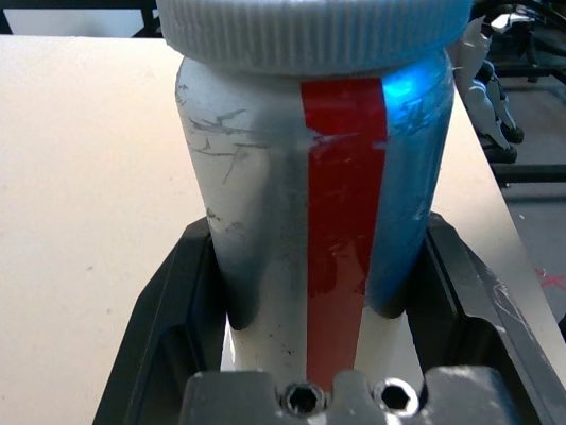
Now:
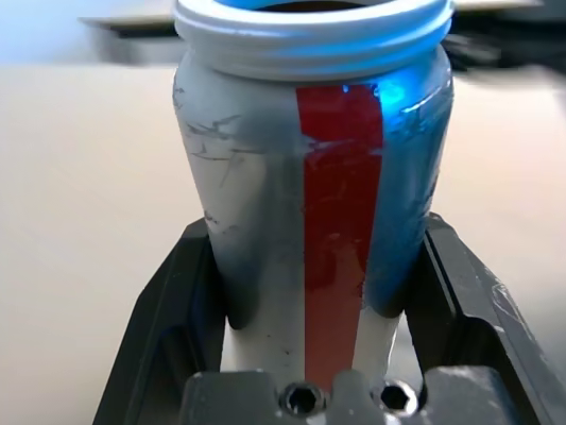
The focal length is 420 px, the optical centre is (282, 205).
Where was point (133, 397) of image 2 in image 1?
on the gripper
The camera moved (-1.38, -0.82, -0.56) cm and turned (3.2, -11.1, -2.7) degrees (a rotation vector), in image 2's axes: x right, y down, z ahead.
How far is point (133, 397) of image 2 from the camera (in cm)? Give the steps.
Same point in image 1: it moves with the camera, so can't triangulate
Depth by eye ≈ 7.4 cm
